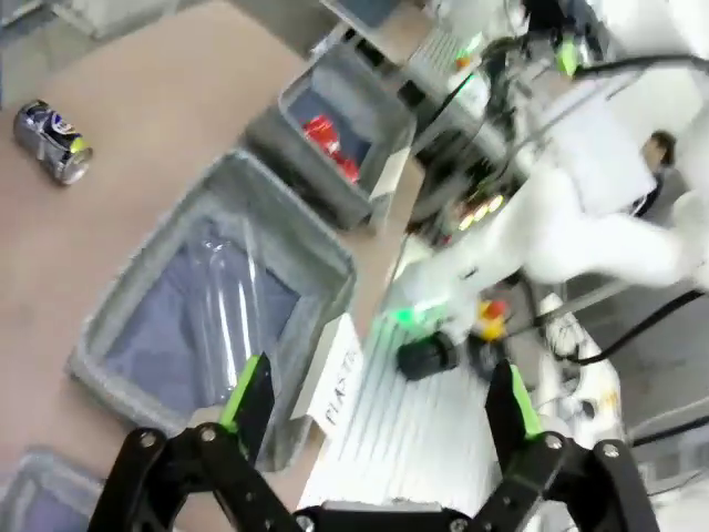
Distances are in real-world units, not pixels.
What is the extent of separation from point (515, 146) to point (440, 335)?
4.479 feet

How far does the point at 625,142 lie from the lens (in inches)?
55.09

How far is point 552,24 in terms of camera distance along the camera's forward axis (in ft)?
1.063

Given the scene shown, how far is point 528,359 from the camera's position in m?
1.008

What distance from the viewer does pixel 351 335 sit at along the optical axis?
46.8 cm

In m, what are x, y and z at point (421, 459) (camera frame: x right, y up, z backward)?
(0.132, -0.368, -0.724)

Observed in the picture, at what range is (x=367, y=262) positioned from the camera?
63.3 centimetres

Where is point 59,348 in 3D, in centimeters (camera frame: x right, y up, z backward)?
(-29.4, -7.6, -31.9)

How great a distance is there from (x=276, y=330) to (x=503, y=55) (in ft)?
1.365

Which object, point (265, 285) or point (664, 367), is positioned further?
point (664, 367)

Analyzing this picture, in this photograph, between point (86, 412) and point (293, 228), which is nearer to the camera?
point (86, 412)

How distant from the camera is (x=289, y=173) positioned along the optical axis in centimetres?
55.2

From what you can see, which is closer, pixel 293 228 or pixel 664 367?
pixel 293 228

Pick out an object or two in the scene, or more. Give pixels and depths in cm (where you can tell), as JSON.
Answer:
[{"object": "black can", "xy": [50, 139], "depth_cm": 34.2}, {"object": "red can", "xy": [327, 139]}]

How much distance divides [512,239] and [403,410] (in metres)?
0.386

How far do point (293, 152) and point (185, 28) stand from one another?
369 millimetres

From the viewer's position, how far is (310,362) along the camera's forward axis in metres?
0.440

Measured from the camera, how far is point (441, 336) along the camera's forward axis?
2.519 ft
